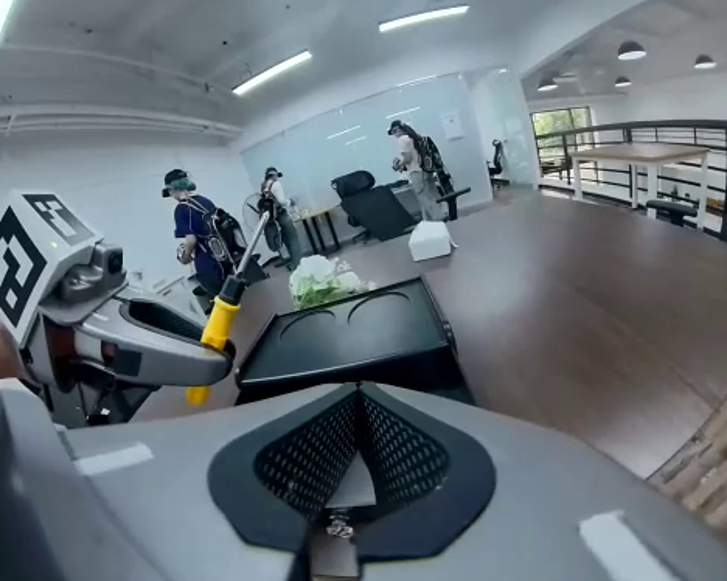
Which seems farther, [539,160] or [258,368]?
[539,160]

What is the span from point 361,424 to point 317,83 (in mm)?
4655

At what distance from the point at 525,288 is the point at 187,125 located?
434.9 cm

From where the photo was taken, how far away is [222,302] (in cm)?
15.8

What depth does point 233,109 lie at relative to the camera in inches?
130.57

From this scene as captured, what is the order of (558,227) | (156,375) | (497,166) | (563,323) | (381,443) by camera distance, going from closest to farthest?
(381,443) < (156,375) < (563,323) < (558,227) < (497,166)

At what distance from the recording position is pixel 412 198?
337.1 centimetres

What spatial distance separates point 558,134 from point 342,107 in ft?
11.93

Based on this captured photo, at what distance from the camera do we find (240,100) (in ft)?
10.59

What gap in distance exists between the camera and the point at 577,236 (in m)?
0.40

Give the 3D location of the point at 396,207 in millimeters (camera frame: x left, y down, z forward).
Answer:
(-229, -566, 1529)

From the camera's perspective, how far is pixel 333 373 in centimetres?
23.3

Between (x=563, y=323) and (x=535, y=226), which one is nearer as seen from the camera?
(x=563, y=323)

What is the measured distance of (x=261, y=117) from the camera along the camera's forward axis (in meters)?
3.38

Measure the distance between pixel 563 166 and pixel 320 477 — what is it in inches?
191.22

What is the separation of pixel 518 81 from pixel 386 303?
16.017 feet

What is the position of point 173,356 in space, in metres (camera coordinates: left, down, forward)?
(0.121, 0.044, 0.124)

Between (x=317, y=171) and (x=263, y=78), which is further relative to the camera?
(x=317, y=171)

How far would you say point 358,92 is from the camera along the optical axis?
10.092 feet

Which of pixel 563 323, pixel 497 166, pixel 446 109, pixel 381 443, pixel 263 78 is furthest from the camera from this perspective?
pixel 497 166

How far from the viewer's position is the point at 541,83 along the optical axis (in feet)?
8.85

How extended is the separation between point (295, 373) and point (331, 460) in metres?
0.17

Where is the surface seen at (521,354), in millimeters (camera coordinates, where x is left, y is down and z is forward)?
(-179, 76, 237)
